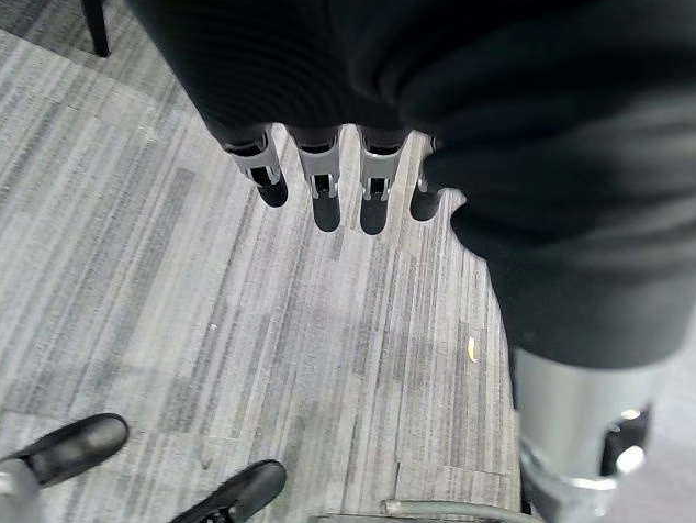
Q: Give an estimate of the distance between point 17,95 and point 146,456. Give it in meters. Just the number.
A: 0.606
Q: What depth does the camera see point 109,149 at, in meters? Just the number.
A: 0.614
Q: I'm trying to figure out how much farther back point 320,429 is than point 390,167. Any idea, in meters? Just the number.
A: 0.494
